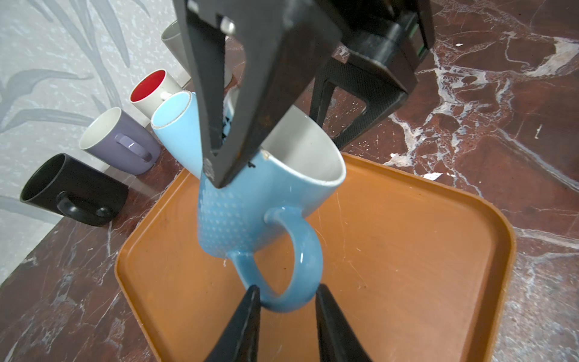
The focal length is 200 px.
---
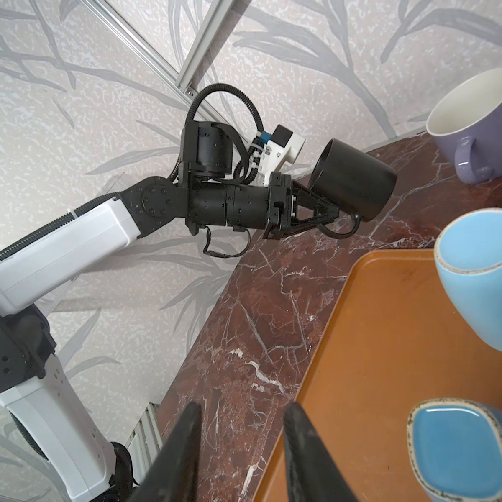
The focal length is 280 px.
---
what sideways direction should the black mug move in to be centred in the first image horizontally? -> right
